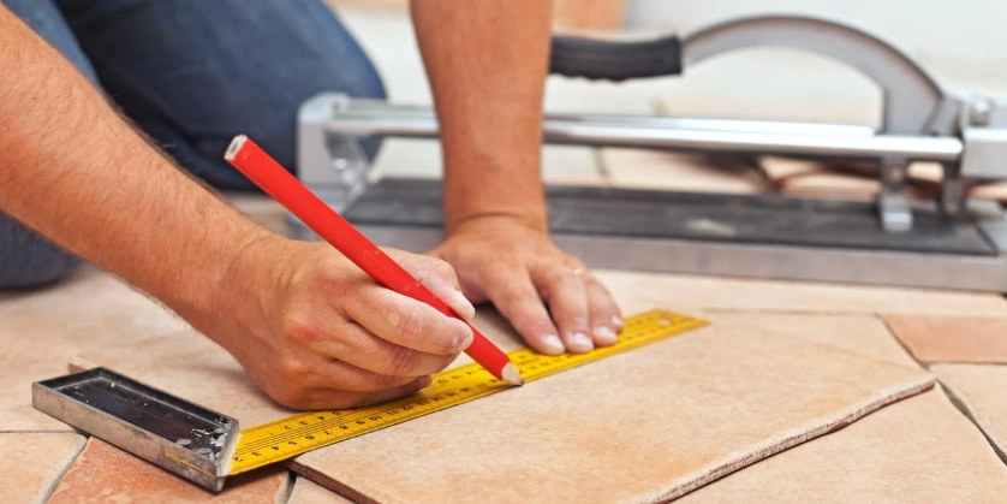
**Question:** Determine the physical width of the black rubber grip at (615, 58).
**Answer:** 1.2 inches.

**Question:** The red pencil at (353, 243): how wide?
**Answer:** 0.5 inches.

**Question:** what length is the black rubber grip at (615, 58)
**Answer:** 3.9 inches.

**Question:** Camera-to-red pencil at (353, 243) range?
**Answer:** 32.2 inches.

**Question:** Along its longest axis, how long is the red pencil at (353, 243)?
**Answer:** 7.2 inches.

**Question:** Guess how far the black rubber grip at (615, 58) is from the lens.
**Answer:** 50.7 inches.

